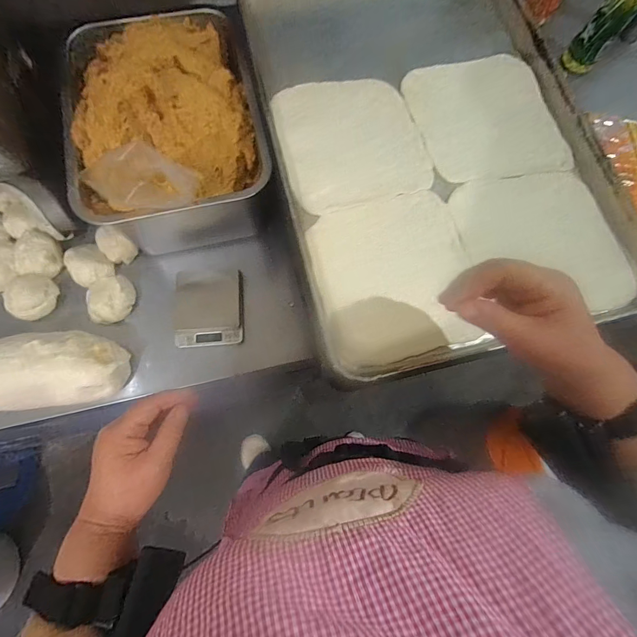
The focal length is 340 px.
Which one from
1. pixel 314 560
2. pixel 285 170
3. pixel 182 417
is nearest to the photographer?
pixel 314 560

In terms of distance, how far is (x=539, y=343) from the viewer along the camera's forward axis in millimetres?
244

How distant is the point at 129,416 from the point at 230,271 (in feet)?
1.01

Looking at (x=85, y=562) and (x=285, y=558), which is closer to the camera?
(x=285, y=558)

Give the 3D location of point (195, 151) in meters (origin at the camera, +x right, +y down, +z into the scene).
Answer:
(-0.175, -0.238, 0.488)

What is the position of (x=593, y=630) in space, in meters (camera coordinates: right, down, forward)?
(0.127, 0.143, 0.157)

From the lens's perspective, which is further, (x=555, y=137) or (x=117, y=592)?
(x=555, y=137)

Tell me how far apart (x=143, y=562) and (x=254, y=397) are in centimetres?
101.6

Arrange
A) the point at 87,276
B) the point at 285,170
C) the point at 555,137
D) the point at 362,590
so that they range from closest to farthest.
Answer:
the point at 362,590
the point at 285,170
the point at 555,137
the point at 87,276

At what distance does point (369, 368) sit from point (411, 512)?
0.17 meters

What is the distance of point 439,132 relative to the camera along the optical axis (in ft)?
1.50

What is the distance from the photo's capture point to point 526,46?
487 mm

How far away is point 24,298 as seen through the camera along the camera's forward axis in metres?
0.51

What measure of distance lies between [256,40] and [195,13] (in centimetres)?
15.1

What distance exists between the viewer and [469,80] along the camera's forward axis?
18.73 inches

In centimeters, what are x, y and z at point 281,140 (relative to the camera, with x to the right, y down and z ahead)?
(-4.7, -22.5, 43.1)

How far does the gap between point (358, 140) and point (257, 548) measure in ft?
1.50

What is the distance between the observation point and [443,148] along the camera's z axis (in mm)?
451

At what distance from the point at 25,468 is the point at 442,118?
153.5 cm

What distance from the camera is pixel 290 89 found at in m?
0.46

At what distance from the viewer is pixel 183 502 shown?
116.0cm

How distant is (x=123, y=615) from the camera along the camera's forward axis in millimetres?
254

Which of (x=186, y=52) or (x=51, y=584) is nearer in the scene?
(x=51, y=584)
